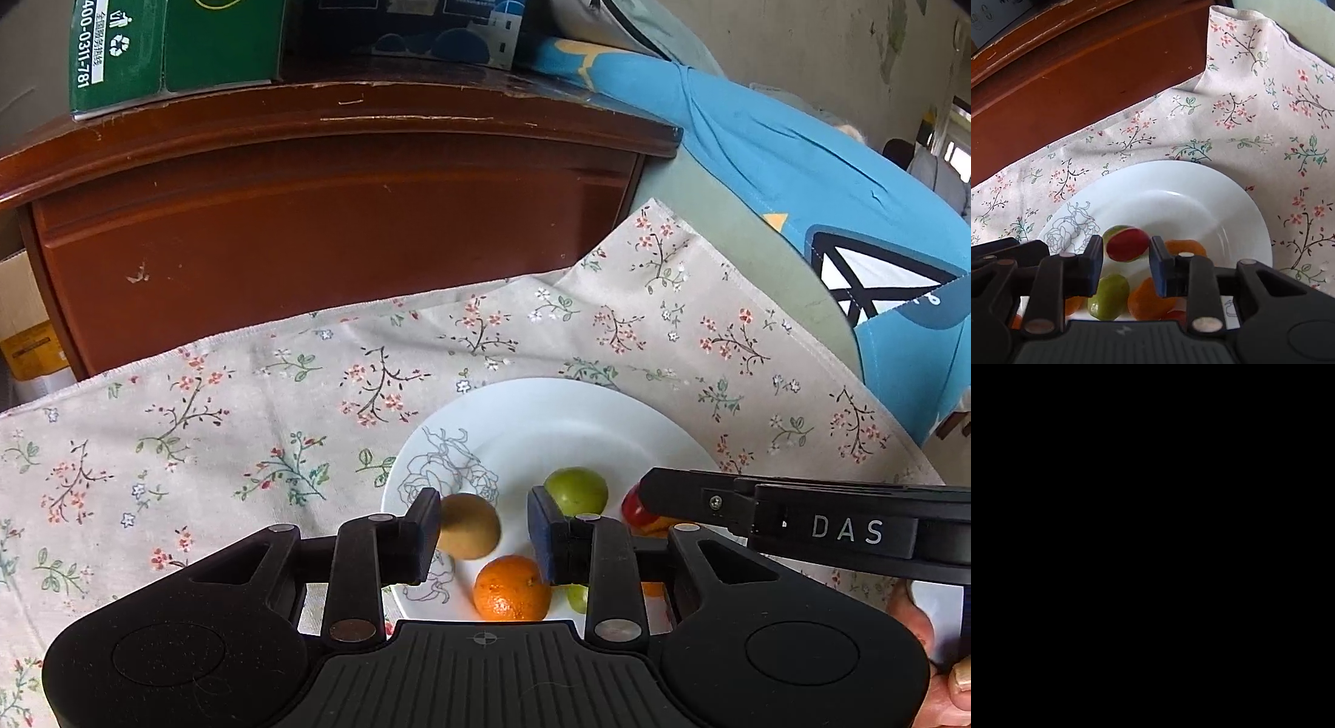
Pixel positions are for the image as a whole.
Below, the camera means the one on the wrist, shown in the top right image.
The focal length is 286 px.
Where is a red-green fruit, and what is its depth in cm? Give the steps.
Location: (1127, 243)
Edge pixels: (1124, 262), (1126, 225)
Size in pixels = √((1126 - 1124)² + (262 - 225)²) = 37 px
True size ≈ 2.8 cm
Depth = focal length × true size / size in pixels = 286 × 2.8 / 37 = 21.6 cm
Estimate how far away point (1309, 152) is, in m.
0.208
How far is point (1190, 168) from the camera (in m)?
0.247
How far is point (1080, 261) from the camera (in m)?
0.103
